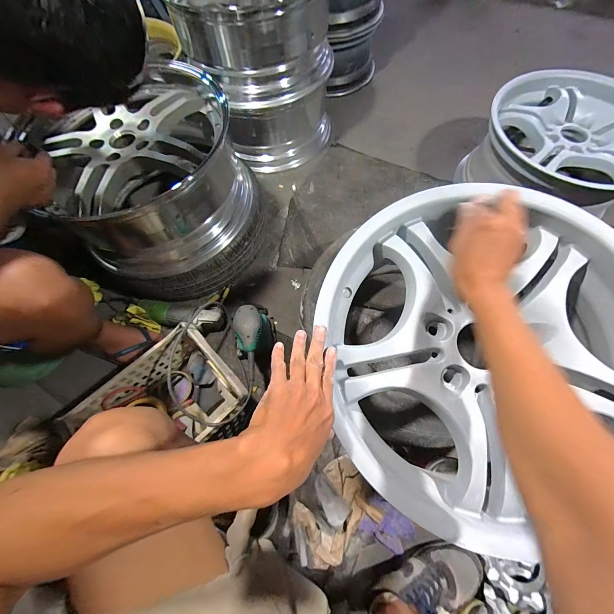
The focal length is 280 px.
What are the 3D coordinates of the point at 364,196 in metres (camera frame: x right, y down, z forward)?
(0.206, -0.396, 1.006)

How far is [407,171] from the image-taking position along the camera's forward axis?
3.403 feet

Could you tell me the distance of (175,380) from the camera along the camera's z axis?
0.750 metres

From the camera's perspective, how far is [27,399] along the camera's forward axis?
893mm

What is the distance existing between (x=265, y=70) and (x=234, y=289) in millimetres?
685

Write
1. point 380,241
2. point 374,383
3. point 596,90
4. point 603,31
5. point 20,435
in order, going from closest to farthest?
point 374,383, point 380,241, point 20,435, point 596,90, point 603,31

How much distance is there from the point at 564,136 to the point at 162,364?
123.9cm

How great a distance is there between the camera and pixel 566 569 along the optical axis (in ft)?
0.625

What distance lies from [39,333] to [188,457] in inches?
18.18

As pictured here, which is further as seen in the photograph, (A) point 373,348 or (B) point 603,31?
(B) point 603,31

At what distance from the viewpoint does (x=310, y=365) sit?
332mm

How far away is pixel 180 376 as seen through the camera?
757 mm

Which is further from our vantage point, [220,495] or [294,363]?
[294,363]

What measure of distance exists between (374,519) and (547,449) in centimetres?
50.5

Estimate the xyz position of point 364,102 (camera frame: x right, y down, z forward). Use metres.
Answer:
(0.256, -0.902, 1.240)

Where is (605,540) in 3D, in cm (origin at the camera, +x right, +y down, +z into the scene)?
(19.4, 15.2, 18.3)

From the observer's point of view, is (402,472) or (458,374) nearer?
(402,472)

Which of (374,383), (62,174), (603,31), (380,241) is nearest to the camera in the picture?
(374,383)

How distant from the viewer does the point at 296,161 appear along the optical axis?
1160 mm

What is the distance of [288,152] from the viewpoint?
112.4 cm

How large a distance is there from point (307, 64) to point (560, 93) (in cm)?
74.5

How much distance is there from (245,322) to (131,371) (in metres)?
0.282

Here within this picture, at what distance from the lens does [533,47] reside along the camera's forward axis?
1.231m
